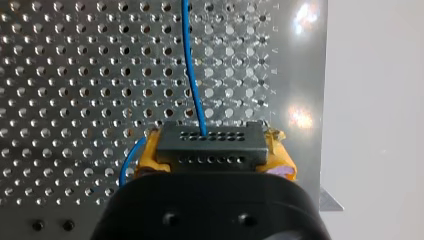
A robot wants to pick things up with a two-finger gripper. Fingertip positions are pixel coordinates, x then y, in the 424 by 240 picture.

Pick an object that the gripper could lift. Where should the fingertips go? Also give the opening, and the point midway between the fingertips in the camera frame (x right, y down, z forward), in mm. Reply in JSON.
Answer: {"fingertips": [[120, 144], [145, 159]], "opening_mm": 28, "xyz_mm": [-76, 28, 293]}

